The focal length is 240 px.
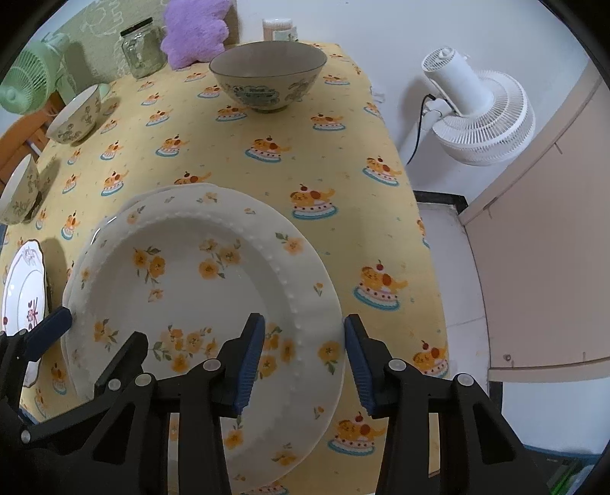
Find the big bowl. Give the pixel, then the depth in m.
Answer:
(267, 76), 0.159 m

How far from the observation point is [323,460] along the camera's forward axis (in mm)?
125

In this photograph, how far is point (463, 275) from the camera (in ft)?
3.177

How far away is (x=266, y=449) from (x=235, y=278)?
0.319 feet

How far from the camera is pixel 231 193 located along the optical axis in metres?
0.139

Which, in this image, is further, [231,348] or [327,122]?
[327,122]

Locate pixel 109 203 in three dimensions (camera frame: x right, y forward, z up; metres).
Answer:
(-0.211, 0.186, 0.063)

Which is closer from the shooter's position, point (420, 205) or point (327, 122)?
point (327, 122)

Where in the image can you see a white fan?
(480, 114)

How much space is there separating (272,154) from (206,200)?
10.6 centimetres

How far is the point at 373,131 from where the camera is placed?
233 millimetres

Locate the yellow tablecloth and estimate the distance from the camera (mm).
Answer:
(336, 190), 199 mm

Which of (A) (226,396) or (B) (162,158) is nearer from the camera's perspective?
(A) (226,396)

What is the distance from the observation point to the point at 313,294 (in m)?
0.113

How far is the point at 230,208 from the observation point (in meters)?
0.132

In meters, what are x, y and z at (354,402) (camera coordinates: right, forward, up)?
(0.036, 0.142, -0.101)

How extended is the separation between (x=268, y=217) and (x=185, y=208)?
5.4cm

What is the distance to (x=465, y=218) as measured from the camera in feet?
3.363

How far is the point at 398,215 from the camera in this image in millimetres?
195

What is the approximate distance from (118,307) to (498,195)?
4.051ft
